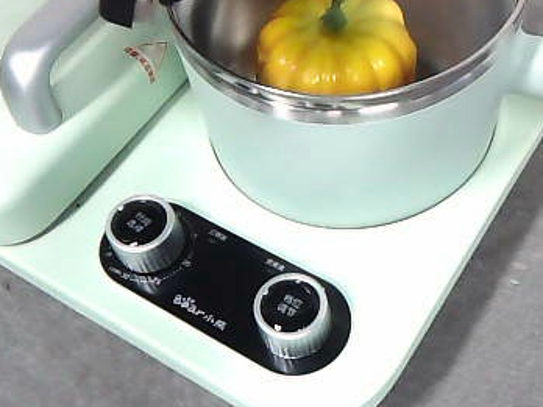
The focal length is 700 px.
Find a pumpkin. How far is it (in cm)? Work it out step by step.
Pixel: (337, 41)
Endpoints: (259, 38), (411, 38)
Apparent size = 411 - 259 = 152 px
Actual size ~ 7.5 cm
Depth = focal length * actual size / apparent size = 700 * 7.5 / 152 = 34.5 cm
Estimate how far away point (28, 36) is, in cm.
32.2
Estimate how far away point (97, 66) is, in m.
0.355
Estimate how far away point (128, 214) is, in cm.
33.4
